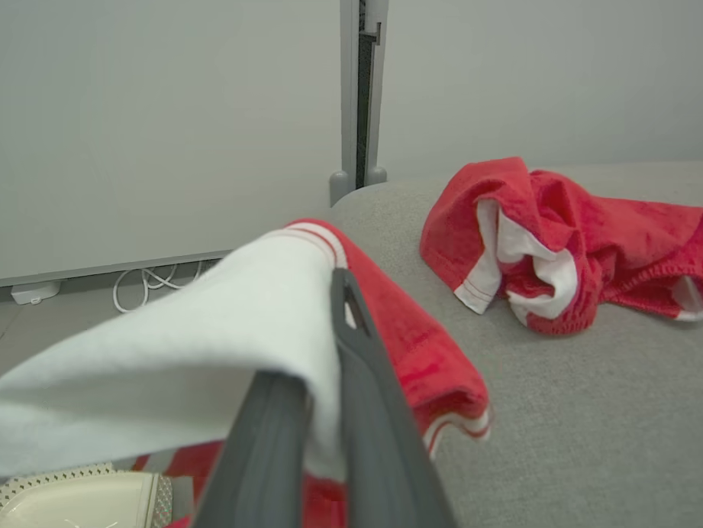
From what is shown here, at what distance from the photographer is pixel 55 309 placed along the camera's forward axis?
776 millimetres

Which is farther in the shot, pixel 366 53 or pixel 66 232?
pixel 66 232

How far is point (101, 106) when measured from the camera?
1.910 feet

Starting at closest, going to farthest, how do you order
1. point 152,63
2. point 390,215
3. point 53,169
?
1. point 390,215
2. point 152,63
3. point 53,169

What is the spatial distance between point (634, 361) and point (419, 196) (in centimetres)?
26.8

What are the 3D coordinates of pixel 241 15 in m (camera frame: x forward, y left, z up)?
(0.551, 0.169, 0.382)

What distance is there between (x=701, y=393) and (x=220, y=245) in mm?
773

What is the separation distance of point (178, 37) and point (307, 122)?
0.243 metres

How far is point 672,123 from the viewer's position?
0.806 metres

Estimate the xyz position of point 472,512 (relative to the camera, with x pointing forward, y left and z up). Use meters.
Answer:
(0.202, -0.065, -0.134)

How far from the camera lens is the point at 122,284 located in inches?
32.94

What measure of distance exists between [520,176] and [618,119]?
0.735 meters

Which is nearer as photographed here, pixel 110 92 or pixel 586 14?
pixel 110 92

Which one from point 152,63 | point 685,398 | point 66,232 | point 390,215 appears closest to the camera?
point 685,398

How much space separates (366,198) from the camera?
1.567 feet

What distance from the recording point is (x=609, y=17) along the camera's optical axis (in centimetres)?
64.5

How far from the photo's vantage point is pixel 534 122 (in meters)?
0.761

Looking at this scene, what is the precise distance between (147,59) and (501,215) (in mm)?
598

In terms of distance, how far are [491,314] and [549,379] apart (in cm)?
6.1

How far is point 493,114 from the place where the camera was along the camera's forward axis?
738mm

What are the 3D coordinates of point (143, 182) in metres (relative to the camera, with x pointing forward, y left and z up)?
(0.678, 0.396, 0.155)

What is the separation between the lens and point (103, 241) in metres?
0.737

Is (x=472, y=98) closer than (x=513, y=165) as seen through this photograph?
No
